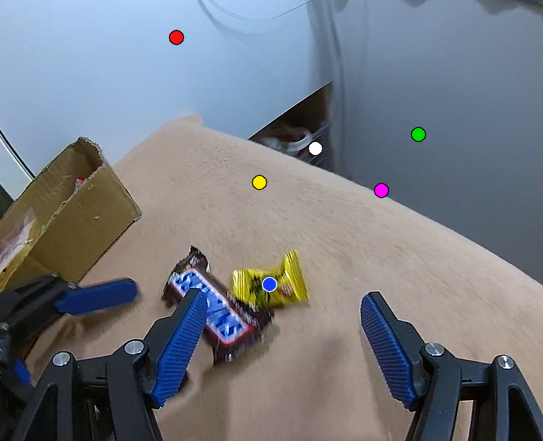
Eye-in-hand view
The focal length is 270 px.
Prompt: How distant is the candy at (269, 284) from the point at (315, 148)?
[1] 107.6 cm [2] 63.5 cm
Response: [2] 63.5 cm

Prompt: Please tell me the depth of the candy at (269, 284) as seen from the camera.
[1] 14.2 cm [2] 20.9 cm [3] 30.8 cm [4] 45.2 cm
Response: [1] 14.2 cm

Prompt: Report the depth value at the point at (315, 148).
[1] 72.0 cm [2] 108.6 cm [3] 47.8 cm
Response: [1] 72.0 cm

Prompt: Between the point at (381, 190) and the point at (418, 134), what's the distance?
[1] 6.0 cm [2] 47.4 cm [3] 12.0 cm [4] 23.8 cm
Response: [4] 23.8 cm

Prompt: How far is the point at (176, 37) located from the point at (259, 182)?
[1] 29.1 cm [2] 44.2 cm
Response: [1] 29.1 cm

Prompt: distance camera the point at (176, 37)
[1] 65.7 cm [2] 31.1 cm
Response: [2] 31.1 cm

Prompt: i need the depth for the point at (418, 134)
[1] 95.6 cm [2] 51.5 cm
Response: [2] 51.5 cm

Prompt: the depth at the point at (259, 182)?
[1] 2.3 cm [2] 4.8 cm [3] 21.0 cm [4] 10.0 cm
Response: [3] 21.0 cm

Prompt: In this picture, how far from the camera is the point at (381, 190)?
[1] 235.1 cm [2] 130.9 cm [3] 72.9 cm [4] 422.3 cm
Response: [3] 72.9 cm

